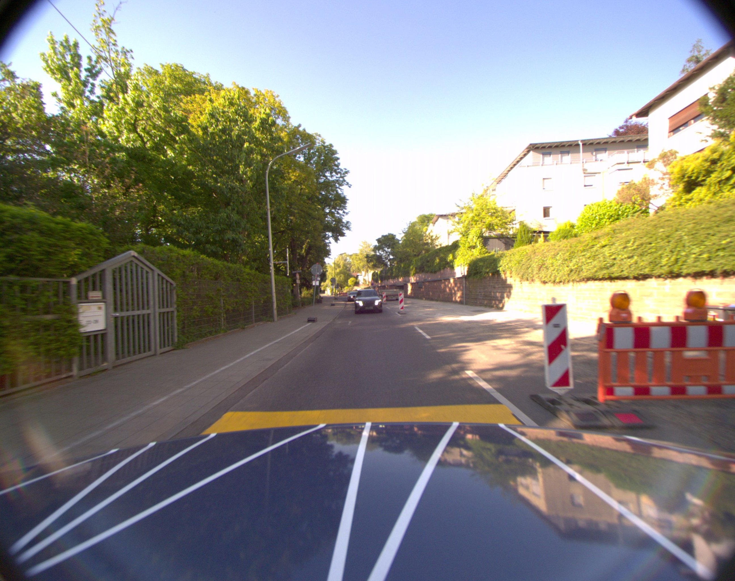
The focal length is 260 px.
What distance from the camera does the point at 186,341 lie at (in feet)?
23.8

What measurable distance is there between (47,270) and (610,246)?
13.8 metres

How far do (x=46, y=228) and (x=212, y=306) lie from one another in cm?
474

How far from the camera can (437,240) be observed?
39.7 meters

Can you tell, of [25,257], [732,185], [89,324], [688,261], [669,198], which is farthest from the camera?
[669,198]

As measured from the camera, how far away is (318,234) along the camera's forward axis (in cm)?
2512

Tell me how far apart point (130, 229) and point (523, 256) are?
16.5 m

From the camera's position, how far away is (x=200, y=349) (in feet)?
23.9

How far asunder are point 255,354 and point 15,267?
4.24m

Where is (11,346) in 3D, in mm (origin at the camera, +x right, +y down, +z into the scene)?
(-5029, 745, 3627)

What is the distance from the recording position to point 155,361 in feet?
19.8

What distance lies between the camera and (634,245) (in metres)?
7.55

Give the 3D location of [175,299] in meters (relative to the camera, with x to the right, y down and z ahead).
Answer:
(-5.02, 0.16, 6.68)

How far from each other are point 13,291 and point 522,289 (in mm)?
16301

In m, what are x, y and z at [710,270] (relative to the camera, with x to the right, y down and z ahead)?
(7.60, -0.51, 5.74)

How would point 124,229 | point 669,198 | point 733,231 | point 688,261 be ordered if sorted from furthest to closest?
point 669,198 → point 124,229 → point 688,261 → point 733,231

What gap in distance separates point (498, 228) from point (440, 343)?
622 inches

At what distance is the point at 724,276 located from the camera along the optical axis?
18.5 feet

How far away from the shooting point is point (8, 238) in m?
3.70

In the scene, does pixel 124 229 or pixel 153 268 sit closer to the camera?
pixel 153 268

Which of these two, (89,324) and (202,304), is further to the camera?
(202,304)

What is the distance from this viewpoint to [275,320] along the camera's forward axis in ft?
42.2

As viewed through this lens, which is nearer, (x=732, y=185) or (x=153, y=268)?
(x=153, y=268)
